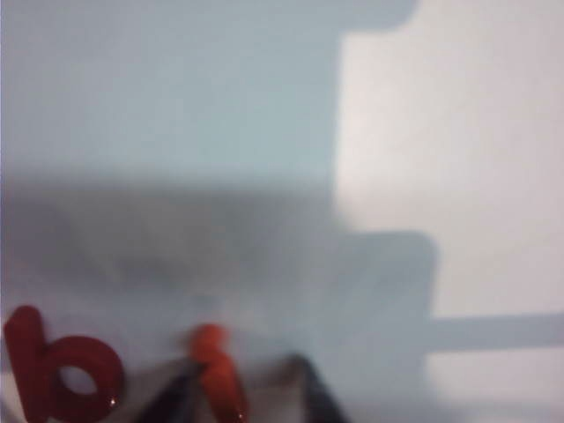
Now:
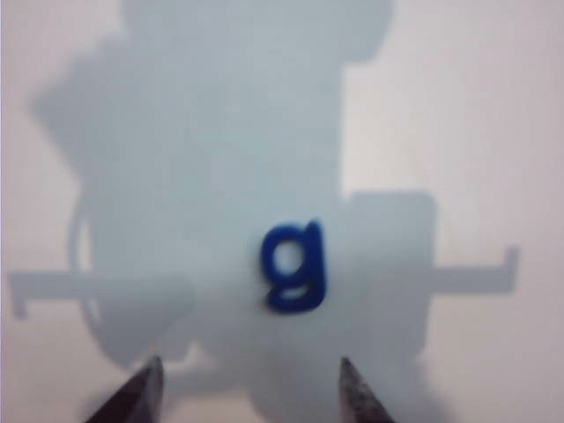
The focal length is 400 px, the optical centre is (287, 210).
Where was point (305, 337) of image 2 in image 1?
out of view
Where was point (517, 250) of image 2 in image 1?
out of view
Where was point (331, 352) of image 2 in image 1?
out of view
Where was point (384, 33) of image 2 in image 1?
out of view
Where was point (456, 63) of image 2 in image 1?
out of view
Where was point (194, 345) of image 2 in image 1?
out of view
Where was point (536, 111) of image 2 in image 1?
out of view
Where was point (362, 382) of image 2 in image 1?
on the gripper
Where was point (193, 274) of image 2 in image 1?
out of view
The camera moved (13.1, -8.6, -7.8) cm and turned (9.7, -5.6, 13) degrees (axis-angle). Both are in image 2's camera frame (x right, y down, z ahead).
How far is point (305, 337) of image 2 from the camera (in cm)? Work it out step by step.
Same point in image 1: out of view, so can't triangulate
Depth ~ 15.6 cm
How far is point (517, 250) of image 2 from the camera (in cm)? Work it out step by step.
Same point in image 1: out of view, so can't triangulate
Depth ~ 15.1 cm
